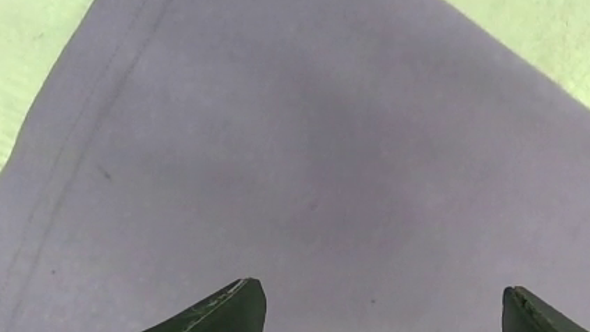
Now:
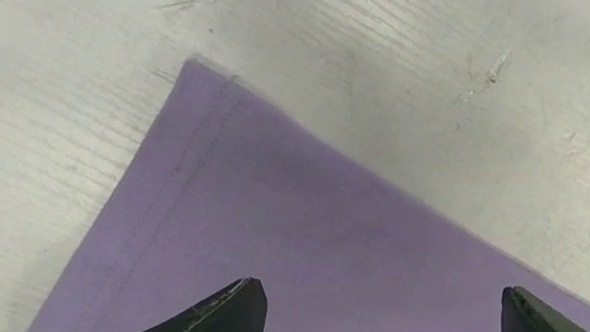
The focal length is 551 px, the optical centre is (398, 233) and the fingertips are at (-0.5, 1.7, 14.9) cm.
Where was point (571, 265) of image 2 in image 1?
out of view
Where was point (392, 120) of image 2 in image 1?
out of view
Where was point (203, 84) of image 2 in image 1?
out of view
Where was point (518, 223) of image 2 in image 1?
[536, 25]
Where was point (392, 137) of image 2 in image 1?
out of view
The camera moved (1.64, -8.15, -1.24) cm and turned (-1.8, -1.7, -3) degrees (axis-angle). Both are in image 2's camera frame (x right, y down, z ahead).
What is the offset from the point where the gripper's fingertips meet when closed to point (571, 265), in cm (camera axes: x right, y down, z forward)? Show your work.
Same point in image 1: out of view, so can't triangulate
Depth: about 23.6 cm
Right of the camera = (x - centre x) * depth / focal length = (571 - 398) * 23.6 / 551 = 7.4 cm
Down from the camera = (y - centre y) * depth / focal length = (265 - 233) * 23.6 / 551 = 1.4 cm
From the fingertips = (right, down, depth) - fingertips = (7.4, 1.4, 23.6) - (-0.5, 1.7, 14.9) = (7.9, -0.3, 8.7) cm
Between the fingers? no
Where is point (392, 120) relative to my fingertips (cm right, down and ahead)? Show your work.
Same point in image 1: out of view, so can't triangulate
Depth: about 19.5 cm
Right of the camera = (x - centre x) * depth / focal length = (392 - 398) * 19.5 / 551 = -0.2 cm
Down from the camera = (y - centre y) * depth / focal length = (120 - 233) * 19.5 / 551 = -4.0 cm
From the fingertips = (right, down, depth) - fingertips = (-0.2, -4.0, 19.5) - (-0.5, 1.7, 14.9) = (0.3, -5.7, 4.6) cm
Between the fingers? no
